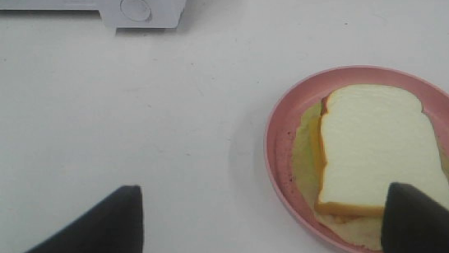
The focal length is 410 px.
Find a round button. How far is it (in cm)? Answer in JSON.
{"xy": [136, 9], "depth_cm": 50.0}
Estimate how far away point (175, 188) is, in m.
0.392
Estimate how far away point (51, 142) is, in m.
0.431
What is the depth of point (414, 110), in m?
0.384
